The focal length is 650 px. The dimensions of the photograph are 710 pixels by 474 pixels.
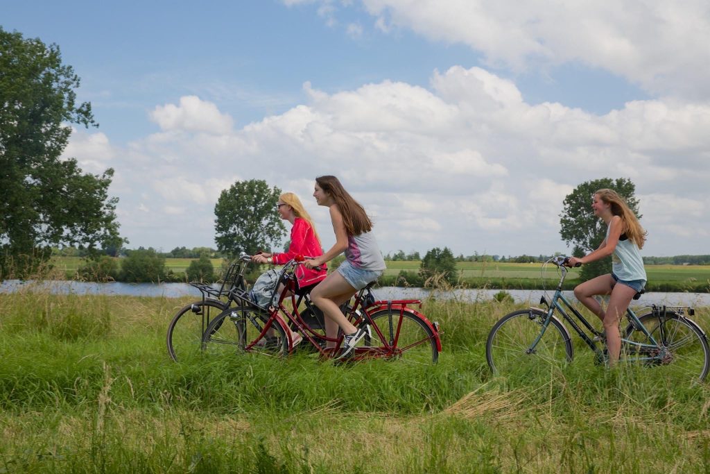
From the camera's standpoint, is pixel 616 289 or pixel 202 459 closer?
pixel 202 459

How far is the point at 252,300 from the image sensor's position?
657 cm

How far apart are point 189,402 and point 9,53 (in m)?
28.0

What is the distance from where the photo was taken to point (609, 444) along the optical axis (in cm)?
420

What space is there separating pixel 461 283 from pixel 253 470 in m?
6.45

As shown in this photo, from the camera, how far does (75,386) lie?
5.64 m

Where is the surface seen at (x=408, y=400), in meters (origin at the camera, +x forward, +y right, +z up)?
(5.67, 0.47, -1.43)

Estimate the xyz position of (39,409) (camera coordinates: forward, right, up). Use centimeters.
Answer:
(568, -277, -152)

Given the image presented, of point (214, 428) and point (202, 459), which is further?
point (214, 428)

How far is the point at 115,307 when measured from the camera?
10852mm

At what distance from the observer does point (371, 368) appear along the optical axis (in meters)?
6.06

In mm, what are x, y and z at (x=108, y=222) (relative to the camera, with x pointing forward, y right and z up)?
(30594, -11669, 689)

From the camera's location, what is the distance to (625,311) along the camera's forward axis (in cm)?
668

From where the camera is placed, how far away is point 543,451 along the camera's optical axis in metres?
4.23

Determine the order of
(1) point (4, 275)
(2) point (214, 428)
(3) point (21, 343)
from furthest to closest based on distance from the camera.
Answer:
(1) point (4, 275)
(3) point (21, 343)
(2) point (214, 428)

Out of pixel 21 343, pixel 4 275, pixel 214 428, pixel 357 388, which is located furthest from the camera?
pixel 4 275

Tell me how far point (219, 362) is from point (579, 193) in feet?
157

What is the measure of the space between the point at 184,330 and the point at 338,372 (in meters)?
1.97

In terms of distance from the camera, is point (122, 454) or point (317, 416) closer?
point (122, 454)

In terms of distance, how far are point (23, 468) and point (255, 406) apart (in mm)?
2000

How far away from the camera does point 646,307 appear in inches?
273

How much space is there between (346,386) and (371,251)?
4.18 ft

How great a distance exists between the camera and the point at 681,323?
22.3 ft
